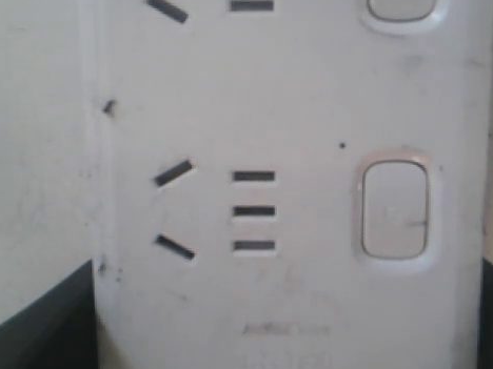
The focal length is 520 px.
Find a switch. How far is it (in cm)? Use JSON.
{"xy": [394, 185], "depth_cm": 7.8}
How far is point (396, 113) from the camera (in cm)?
7.7
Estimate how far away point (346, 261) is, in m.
0.08
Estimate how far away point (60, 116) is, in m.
0.11
